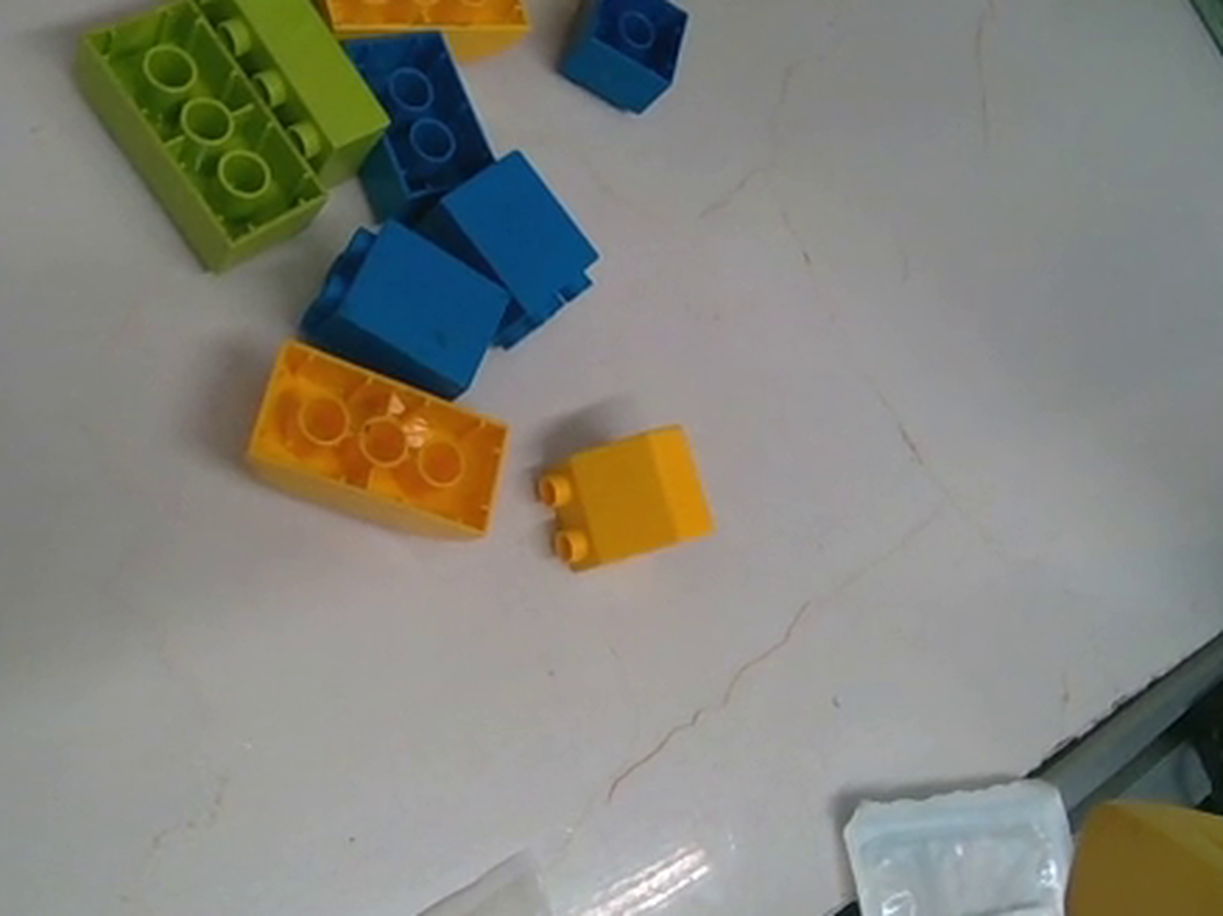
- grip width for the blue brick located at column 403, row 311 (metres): 0.04
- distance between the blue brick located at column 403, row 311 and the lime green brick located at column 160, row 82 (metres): 0.09
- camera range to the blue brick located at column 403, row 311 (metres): 0.27
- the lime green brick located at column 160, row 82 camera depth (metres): 0.28
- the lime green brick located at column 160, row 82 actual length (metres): 0.07
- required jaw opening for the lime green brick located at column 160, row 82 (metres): 0.04
